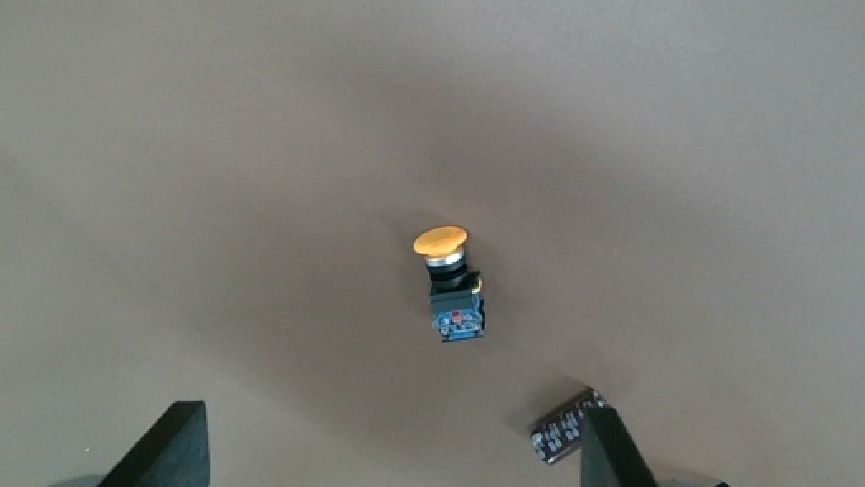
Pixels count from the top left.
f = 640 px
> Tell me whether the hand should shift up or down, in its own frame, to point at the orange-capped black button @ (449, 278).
down
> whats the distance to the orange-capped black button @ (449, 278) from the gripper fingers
roughly 296 mm
